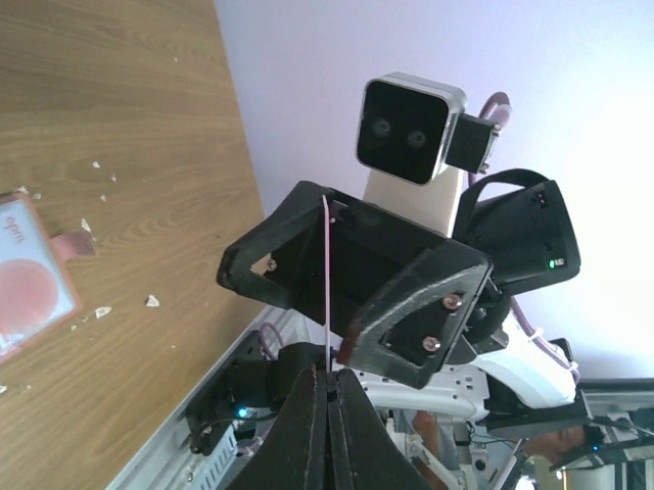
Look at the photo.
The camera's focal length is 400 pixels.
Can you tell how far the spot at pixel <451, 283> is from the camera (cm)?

approx. 15.5 cm

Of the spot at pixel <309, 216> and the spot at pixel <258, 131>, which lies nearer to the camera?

the spot at pixel <309, 216>

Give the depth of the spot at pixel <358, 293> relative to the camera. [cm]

approx. 20.5 cm

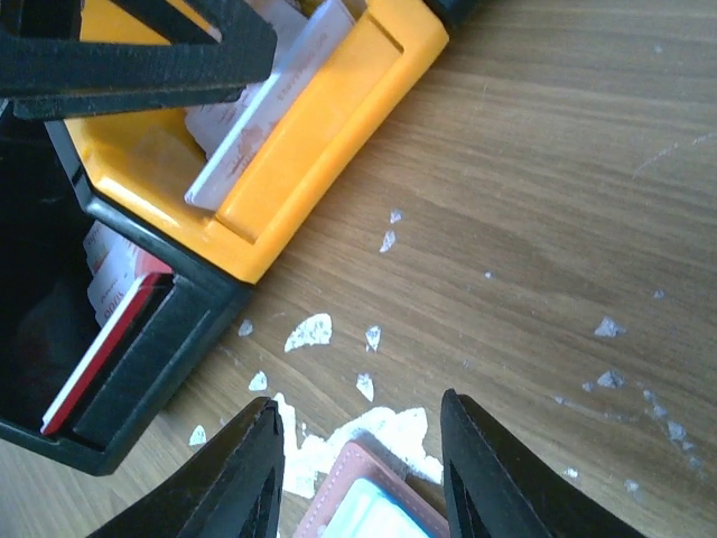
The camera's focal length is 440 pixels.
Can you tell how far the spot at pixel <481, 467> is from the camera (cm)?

approx. 7.2 cm

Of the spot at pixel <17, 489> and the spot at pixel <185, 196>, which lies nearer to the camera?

the spot at pixel <185, 196>

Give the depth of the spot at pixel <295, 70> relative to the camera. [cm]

approx. 15.1 cm

